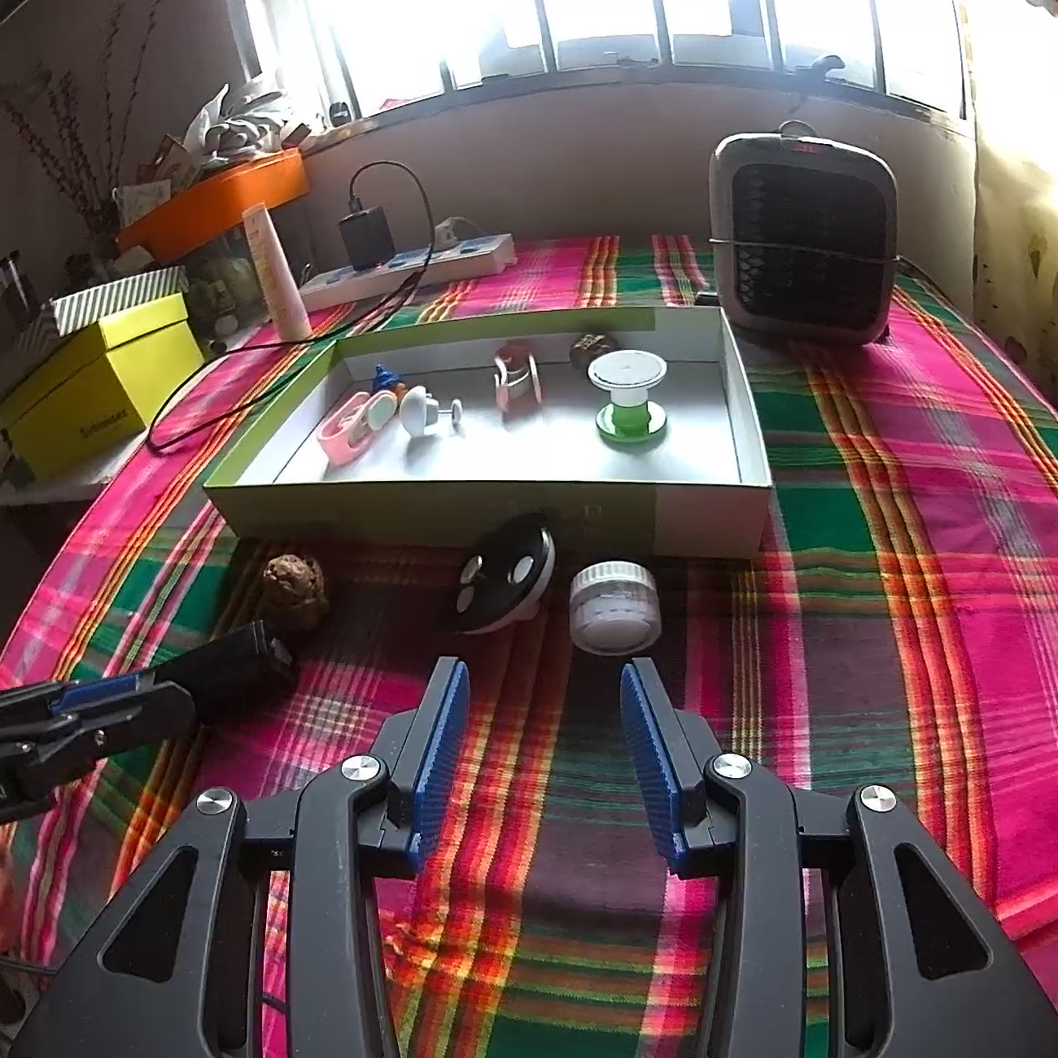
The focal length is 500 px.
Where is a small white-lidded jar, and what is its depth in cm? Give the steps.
Position in the image: (614, 596)
Edges: (570, 608), (658, 608)
Apparent size = 658 - 570 = 88 px
True size ≈ 2.6 cm
Depth = focal length × true size / apparent size = 500 × 2.6 / 88 = 14.8 cm
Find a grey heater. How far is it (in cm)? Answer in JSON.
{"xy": [803, 211], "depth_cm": 20.6}
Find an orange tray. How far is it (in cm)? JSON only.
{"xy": [211, 207], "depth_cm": 39.4}
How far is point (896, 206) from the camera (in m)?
0.182
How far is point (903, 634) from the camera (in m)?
0.136
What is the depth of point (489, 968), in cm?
9.5
